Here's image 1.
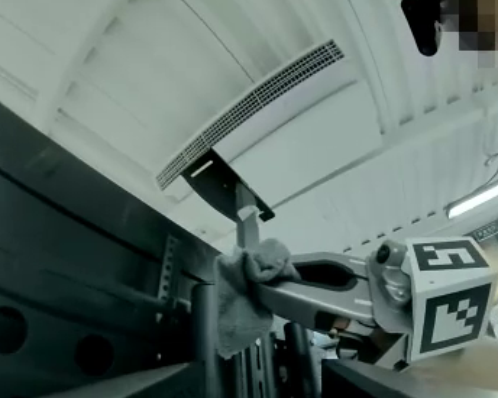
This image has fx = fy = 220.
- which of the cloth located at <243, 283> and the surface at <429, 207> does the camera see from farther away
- The surface at <429, 207>.
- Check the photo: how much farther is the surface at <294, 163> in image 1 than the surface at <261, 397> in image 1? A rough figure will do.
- The surface at <294, 163> in image 1 is 1.2m farther back.
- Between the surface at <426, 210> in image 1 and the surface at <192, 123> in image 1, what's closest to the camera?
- The surface at <192, 123> in image 1 is in front.
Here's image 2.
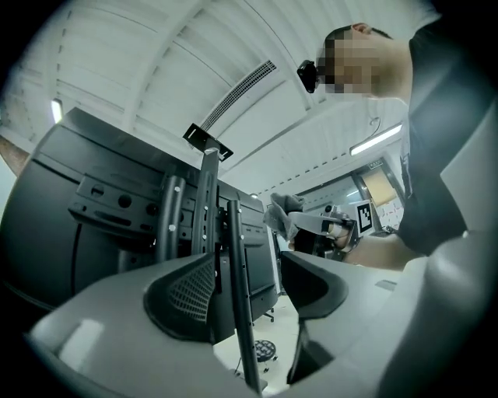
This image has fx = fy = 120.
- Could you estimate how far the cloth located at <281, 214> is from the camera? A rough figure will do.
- The depth is 0.2m.
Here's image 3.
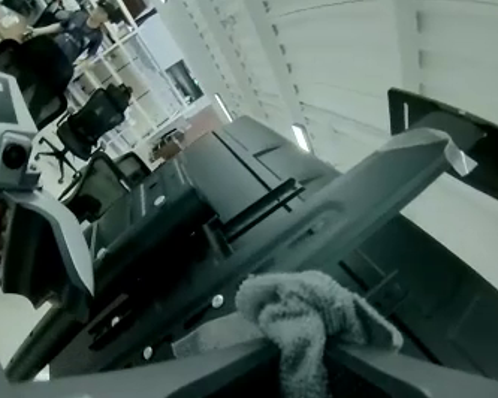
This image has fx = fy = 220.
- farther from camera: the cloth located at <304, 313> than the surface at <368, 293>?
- no
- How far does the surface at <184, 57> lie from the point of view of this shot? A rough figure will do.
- It's roughly 4.5m from the lens.
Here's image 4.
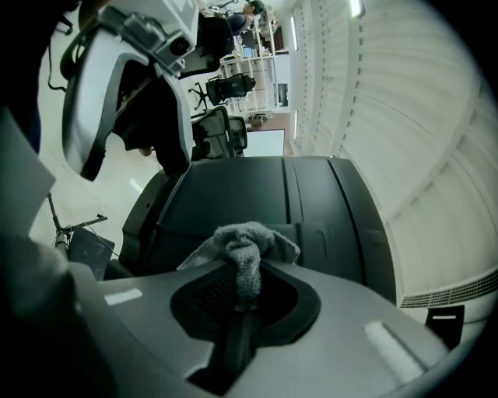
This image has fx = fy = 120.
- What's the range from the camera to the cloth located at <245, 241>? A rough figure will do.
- Depth: 0.1m.
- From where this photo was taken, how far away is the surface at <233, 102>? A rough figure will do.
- Roughly 3.5m.
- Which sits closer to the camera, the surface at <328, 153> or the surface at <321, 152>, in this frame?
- The surface at <328, 153> is in front.
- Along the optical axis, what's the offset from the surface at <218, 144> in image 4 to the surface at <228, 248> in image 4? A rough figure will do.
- Something like -0.9m.
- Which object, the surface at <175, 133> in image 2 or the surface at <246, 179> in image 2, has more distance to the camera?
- The farther one is the surface at <246, 179> in image 2.
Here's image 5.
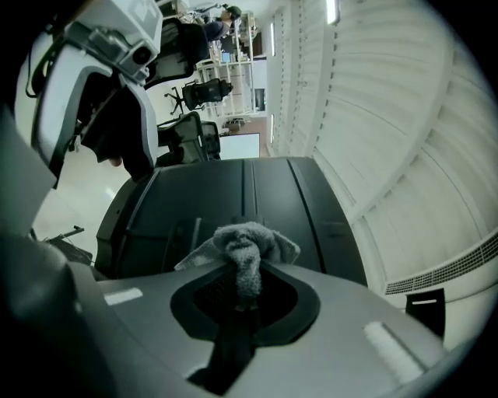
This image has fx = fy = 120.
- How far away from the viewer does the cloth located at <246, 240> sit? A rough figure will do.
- About 0.1m.
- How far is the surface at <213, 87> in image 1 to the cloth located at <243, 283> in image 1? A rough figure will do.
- My estimate is 1.5m.
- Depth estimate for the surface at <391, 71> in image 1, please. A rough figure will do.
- I'd say 1.3m.
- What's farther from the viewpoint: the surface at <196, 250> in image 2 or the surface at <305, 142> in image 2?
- The surface at <305, 142> in image 2 is the more distant one.
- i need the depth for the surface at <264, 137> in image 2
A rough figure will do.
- I'd estimate 1.4m.
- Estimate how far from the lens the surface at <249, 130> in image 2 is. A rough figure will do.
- About 1.3m.
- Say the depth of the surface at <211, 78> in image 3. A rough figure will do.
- Estimated at 4.9m.
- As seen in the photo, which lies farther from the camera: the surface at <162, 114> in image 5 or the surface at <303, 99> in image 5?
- That would be the surface at <303, 99> in image 5.
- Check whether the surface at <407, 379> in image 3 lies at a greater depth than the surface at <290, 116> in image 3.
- no
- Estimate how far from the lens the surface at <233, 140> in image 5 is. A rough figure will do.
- 2.2m.
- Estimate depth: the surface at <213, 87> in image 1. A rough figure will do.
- Roughly 1.4m.
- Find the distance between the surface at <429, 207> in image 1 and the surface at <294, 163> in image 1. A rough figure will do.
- I'd say 2.1m.
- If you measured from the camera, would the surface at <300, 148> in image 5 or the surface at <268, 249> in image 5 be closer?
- The surface at <268, 249> in image 5 is nearer.
